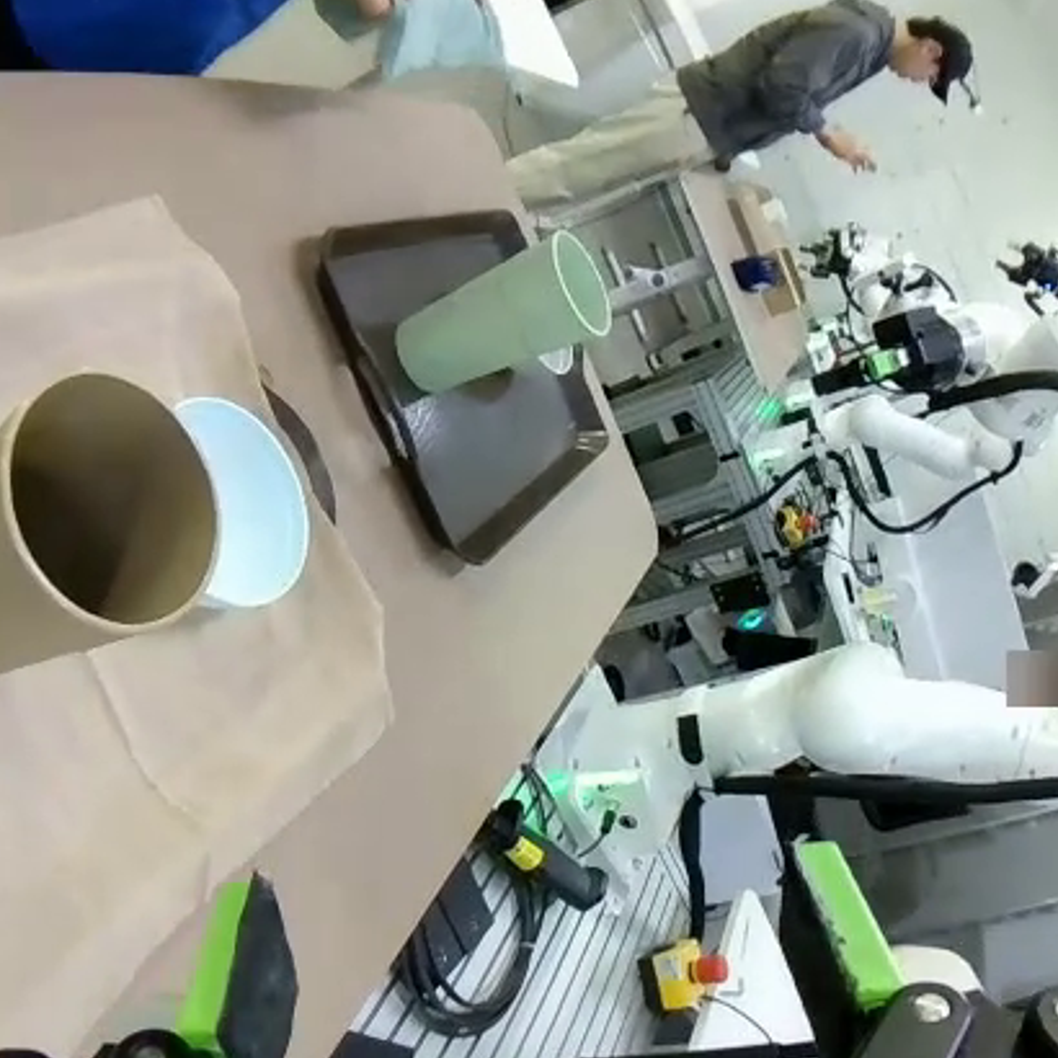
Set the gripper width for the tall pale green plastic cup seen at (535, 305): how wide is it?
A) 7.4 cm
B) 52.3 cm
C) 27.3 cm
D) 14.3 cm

A) 7.4 cm

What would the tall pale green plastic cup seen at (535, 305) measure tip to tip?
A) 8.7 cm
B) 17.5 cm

B) 17.5 cm

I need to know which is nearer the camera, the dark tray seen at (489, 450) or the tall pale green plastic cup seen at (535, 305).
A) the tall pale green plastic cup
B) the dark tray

A) the tall pale green plastic cup

